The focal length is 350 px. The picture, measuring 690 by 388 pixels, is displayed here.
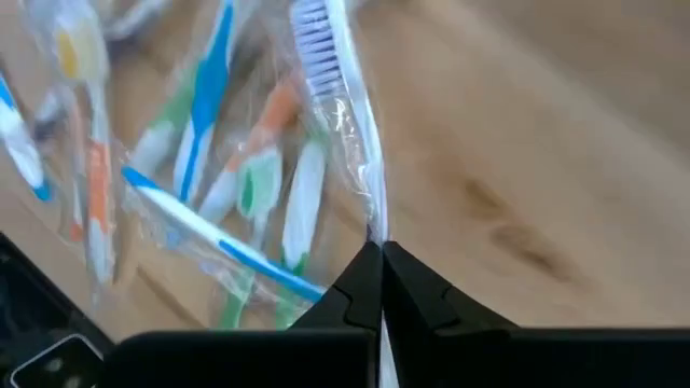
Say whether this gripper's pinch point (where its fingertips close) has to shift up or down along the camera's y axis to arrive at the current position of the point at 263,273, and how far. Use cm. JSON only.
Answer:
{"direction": "down", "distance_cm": 2.0}

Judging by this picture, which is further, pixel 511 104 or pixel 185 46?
pixel 185 46

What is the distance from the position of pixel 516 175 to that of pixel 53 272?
1.082ft

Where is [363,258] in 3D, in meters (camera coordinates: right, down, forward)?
(0.003, 0.017, 0.090)

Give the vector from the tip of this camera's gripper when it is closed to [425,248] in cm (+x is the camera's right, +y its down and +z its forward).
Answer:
(1.9, 0.4, 3.2)

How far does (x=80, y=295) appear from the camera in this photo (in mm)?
262

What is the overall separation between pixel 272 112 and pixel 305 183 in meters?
0.032

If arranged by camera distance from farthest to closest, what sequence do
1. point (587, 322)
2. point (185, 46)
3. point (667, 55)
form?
point (185, 46) → point (587, 322) → point (667, 55)

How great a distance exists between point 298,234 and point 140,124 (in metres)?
0.099

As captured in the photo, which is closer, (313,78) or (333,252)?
(313,78)

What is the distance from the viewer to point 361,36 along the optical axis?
0.124m

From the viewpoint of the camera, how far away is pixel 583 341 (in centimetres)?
3.4

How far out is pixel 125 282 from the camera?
23.3cm

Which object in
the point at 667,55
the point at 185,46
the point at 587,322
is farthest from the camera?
the point at 185,46

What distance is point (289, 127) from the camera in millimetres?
143

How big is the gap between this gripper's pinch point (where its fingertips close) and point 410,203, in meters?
0.034

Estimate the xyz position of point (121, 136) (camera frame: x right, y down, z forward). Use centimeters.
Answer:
(-12.2, -3.0, 18.2)

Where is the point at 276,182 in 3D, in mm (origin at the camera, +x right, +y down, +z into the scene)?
(-33, -5, 153)

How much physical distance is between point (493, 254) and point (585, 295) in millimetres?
34

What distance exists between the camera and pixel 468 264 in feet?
0.447

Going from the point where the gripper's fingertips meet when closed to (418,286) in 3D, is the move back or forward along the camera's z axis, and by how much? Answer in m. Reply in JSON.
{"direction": "back", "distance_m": 0.036}

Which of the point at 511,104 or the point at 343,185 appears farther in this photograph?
the point at 343,185

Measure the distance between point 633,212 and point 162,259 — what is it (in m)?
0.229

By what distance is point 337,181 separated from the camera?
5.68 inches

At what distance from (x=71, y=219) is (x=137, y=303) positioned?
7.2cm

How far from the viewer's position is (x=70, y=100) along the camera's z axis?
0.189m

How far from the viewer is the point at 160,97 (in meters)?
0.164
